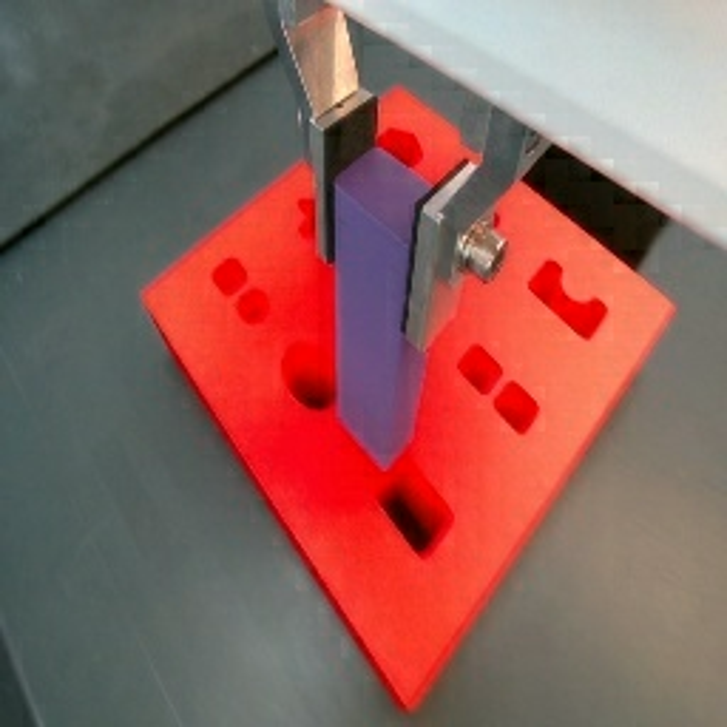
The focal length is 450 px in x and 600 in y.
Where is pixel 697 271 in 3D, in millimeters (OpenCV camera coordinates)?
(255, -53, 328)

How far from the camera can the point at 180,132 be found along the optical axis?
0.410 metres

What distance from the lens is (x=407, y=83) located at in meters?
0.428

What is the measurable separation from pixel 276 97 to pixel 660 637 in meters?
0.428

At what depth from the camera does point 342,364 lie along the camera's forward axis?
183 mm

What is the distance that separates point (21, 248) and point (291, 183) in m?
0.233

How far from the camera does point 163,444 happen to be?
11.21 inches

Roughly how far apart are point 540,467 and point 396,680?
0.103 metres

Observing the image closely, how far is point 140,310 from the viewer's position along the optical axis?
0.328 m

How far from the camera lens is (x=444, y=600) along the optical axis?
19.8cm

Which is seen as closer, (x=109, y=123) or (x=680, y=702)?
(x=680, y=702)

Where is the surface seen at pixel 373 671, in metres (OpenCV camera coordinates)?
(0.010, 0.119, 0.229)

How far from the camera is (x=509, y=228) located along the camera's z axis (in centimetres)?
28.4

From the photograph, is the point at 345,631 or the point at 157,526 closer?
the point at 345,631

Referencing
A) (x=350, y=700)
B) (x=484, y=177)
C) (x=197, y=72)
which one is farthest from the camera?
(x=197, y=72)

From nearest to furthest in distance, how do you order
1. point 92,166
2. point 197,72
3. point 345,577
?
point 345,577 → point 92,166 → point 197,72

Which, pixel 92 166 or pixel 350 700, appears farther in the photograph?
pixel 92 166

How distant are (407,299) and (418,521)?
0.465 feet

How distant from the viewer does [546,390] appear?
0.238 metres

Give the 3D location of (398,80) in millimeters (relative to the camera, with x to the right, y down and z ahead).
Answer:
(43, -209, 431)

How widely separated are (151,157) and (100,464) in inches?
8.74

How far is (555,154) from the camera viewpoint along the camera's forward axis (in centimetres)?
31.7

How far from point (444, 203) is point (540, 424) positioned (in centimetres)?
15.4
